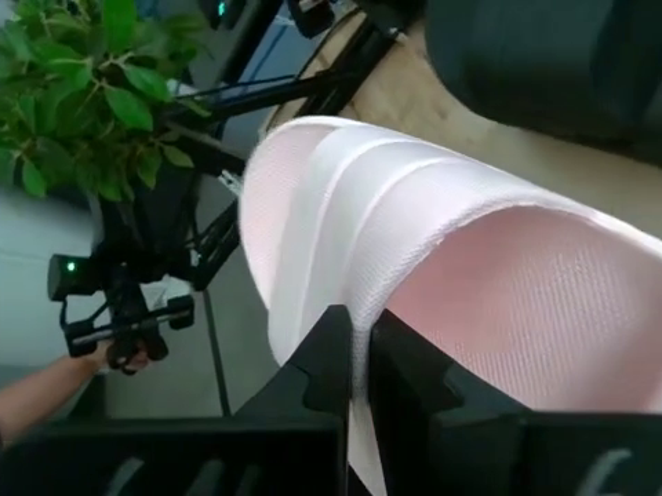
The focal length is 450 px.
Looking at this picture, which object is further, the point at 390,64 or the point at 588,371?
the point at 390,64

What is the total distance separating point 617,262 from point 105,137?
0.378 m

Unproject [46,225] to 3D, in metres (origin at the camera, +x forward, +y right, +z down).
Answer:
(2.933, -1.904, -0.152)

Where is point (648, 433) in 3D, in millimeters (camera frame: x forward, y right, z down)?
(36, 25, 15)

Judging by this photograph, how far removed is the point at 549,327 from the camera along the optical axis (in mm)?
152

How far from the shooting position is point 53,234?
294.4 cm

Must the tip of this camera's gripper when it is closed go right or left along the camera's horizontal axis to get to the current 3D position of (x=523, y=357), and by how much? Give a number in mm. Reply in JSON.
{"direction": "right", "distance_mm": 59}

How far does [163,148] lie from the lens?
49.4 cm

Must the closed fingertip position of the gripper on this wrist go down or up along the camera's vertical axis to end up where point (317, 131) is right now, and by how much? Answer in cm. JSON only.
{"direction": "up", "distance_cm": 6.4}

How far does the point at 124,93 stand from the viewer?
362 millimetres

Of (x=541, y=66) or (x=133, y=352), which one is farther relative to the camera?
(x=133, y=352)

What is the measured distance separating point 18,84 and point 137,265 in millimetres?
487

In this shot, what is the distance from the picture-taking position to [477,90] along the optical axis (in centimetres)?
23.5

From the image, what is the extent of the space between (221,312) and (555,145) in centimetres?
254.9

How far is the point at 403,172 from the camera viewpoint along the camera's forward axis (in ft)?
0.381

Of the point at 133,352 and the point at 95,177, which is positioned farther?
the point at 133,352

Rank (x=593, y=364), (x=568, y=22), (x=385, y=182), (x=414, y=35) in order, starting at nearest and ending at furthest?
(x=385, y=182)
(x=593, y=364)
(x=568, y=22)
(x=414, y=35)

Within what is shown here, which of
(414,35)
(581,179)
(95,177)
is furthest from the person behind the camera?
(414,35)

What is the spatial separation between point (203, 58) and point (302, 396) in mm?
1161

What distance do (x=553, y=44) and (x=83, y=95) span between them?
0.325 metres

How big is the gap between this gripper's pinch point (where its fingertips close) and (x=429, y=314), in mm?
57

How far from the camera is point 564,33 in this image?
0.611ft

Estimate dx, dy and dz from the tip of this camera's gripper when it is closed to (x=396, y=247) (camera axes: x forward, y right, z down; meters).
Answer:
(-0.012, 0.006, -0.019)

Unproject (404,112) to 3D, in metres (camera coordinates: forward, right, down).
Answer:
(0.604, 0.098, -0.182)

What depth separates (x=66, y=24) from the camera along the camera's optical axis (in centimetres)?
34.7

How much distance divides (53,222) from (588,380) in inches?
135.04

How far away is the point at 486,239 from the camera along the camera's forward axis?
0.149 meters
